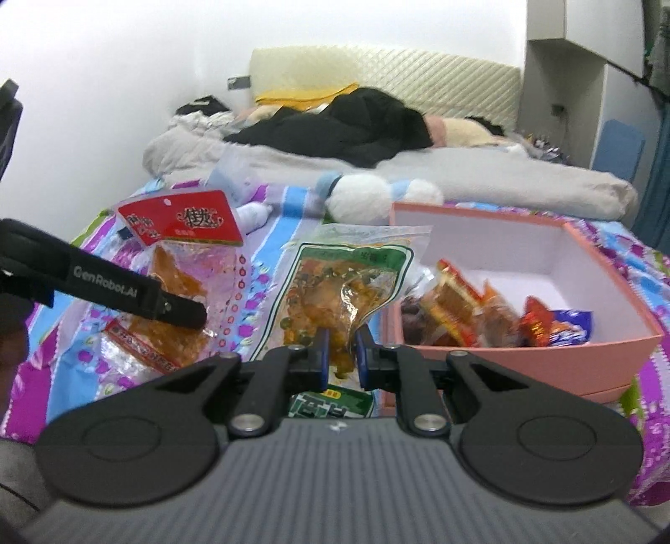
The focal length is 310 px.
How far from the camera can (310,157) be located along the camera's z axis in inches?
33.22

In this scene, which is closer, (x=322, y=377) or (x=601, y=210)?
(x=322, y=377)

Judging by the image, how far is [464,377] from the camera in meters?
0.074

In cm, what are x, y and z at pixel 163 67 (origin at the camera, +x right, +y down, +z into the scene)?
(-110.3, -120.3, 143.7)

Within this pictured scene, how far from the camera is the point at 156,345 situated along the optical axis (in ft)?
0.552

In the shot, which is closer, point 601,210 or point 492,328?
point 492,328

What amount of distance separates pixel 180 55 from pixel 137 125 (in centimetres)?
67.6

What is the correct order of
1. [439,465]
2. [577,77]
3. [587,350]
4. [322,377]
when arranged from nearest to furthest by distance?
[439,465]
[322,377]
[587,350]
[577,77]

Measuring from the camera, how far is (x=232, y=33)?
65.47 inches

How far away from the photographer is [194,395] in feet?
0.205

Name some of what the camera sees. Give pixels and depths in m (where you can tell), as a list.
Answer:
- pink box (586, 355): 0.217 m
- green-bordered snack pouch (343, 284): 0.161 m
- red-header pouch (180, 234)

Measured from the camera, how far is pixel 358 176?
61.5 centimetres

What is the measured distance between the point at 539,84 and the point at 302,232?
2101 millimetres

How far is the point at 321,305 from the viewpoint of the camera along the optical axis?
157 mm

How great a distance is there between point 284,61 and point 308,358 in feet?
6.896

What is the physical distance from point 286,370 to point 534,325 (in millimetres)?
349

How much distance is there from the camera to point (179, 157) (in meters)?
0.898

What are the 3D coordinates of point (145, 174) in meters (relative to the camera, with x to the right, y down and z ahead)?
(-1.116, -0.487, 1.479)
